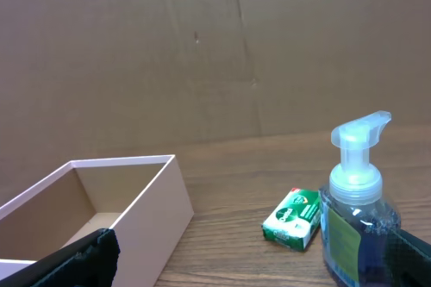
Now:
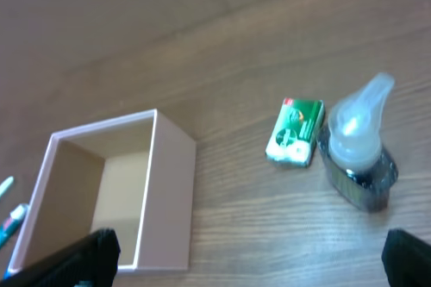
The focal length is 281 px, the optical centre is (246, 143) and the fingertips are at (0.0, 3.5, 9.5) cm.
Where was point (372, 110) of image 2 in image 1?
[371, 132]
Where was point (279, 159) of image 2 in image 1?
[275, 231]
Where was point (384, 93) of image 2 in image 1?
[381, 121]
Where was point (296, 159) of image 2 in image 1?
[293, 235]
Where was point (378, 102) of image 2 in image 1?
[376, 126]
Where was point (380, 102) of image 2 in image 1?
[377, 127]
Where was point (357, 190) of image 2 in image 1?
[355, 239]
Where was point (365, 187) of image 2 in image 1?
[365, 225]
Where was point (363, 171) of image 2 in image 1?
[365, 207]
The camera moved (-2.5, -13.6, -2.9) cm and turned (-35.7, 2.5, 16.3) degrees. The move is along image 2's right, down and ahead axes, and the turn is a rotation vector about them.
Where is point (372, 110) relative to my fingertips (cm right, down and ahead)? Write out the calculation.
In image 1: (371, 132)
Lens distortion: small
Without the rotation = (371, 132) rotated by (35.7, -2.5, -16.3) degrees = (353, -121)
Shift in y = -121 - 110 = -231 px
Pixels from centre = -121 - 143 = -264 px
Depth = (focal length * move down - pixels from centre * move ahead) / shift = (281 * (-13.6) - (-264) * (-2.9)) / (-231) = (-3821.6 - 765.6) / (-231) = -4587.2 / (-231) = 19.9 cm
Right of the camera = (x - centre x) * depth / focal length = (372 - 246) * 19.9 / 281 = 8.9 cm
Down from the camera = (y - centre y) * depth / focal length = (110 - 143) * 19.9 / 281 = -2.3 cm
From the fingertips = (right, down, depth) - fingertips = (8.9, -2.3, 19.9) - (0.0, 3.5, 9.5) = (8.9, -5.8, 10.4) cm
Would closing now pinch that exact spot? no
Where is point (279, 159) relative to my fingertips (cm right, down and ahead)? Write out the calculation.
In image 1: (275, 231)
Lens distortion: small
Without the rotation = (275, 231) rotated by (35.7, -2.5, -16.3) degrees = (261, 42)
Shift in y = 42 - 159 = -117 px
Pixels from centre = 42 - 143 = -101 px
Depth = (focal length * move down - pixels from centre * move ahead) / shift = (281 * (-13.6) - (-101) * (-2.9)) / (-117) = (-3821.6 - 292.9) / (-117) = -4114.5 / (-117) = 35.2 cm
Right of the camera = (x - centre x) * depth / focal length = (279 - 246) * 35.2 / 281 = 4.1 cm
Down from the camera = (y - centre y) * depth / focal length = (159 - 143) * 35.2 / 281 = 2.0 cm
From the fingertips = (right, down, depth) - fingertips = (4.1, 2.0, 35.2) - (0.0, 3.5, 9.5) = (4.1, -1.5, 25.7) cm
Would closing now pinch that exact spot? no
